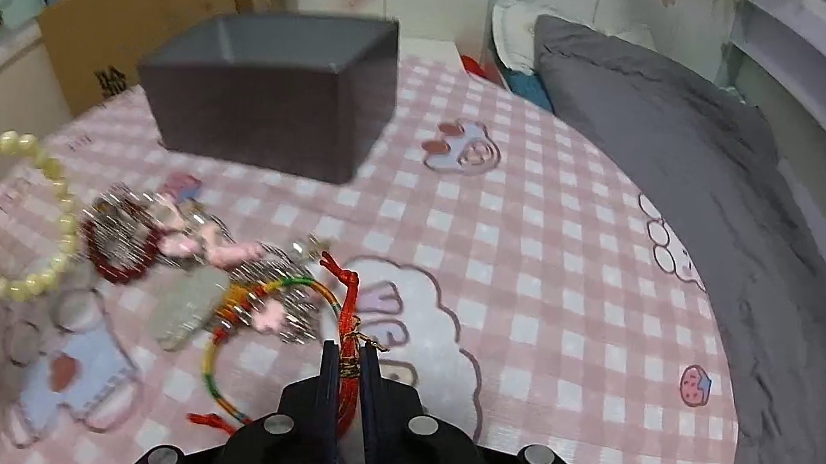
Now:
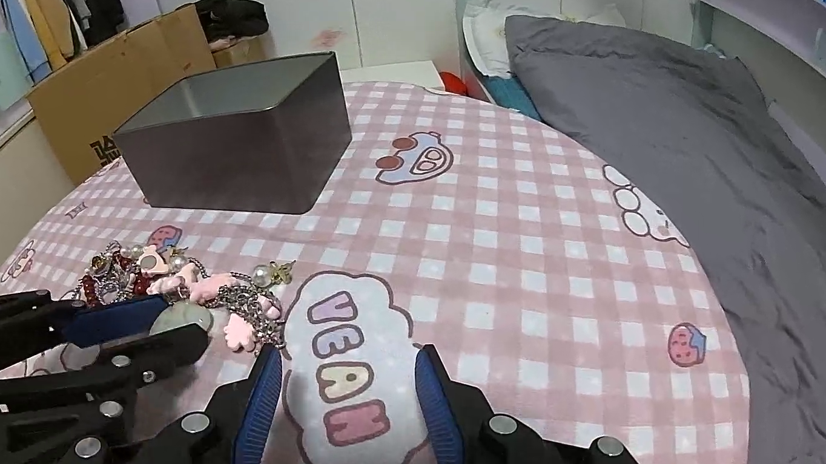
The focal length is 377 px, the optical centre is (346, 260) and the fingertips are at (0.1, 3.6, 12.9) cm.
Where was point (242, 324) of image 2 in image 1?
[270, 303]
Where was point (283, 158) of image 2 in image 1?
[334, 123]
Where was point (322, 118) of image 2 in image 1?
[372, 86]
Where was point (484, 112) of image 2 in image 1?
[529, 113]
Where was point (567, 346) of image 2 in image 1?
[599, 372]
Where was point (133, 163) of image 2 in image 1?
[154, 101]
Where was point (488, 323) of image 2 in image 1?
[532, 339]
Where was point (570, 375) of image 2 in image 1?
[599, 401]
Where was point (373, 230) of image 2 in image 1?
[420, 219]
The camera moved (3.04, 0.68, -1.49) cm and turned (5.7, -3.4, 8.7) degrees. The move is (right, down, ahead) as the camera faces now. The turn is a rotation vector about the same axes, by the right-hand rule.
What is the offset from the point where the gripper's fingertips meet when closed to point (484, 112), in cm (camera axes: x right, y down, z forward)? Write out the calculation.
Same point in image 1: (529, 113)
Lens distortion: too large to triangulate
Depth by eye: about 26.7 cm
Right of the camera: about 10.9 cm
Down from the camera: about -11.7 cm
Offset = (right, down, depth) - fingertips = (10.9, -11.7, 26.7) - (0.1, 3.6, 12.9) = (10.8, -15.3, 13.8) cm
Between the fingers? no
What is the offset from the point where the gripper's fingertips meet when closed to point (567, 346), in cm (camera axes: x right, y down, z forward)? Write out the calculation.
Same point in image 1: (599, 372)
Lens distortion: too large to triangulate
Depth by eye: about 12.9 cm
Right of the camera: about 8.9 cm
Down from the camera: about 3.4 cm
Offset = (right, down, depth) - fingertips = (8.9, 3.4, 12.9) - (0.1, 3.6, 12.9) = (8.8, -0.2, 0.0) cm
Between the fingers? no
